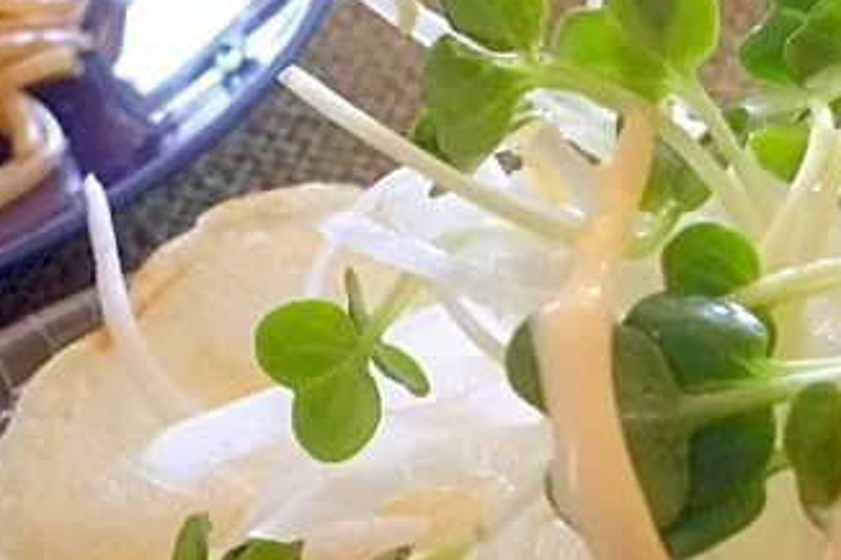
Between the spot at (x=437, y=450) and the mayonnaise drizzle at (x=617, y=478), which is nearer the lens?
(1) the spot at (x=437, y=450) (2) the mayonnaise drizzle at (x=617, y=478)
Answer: (2) the mayonnaise drizzle at (x=617, y=478)
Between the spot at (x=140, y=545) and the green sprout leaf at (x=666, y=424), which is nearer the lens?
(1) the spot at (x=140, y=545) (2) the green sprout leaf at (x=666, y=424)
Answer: (2) the green sprout leaf at (x=666, y=424)
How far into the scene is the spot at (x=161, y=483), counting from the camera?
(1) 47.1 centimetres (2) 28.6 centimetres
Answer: (2) 28.6 centimetres
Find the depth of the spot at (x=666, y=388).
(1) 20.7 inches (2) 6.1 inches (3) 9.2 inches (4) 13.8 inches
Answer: (3) 9.2 inches
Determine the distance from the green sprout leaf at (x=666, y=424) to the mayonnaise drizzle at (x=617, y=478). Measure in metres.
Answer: 0.012 metres
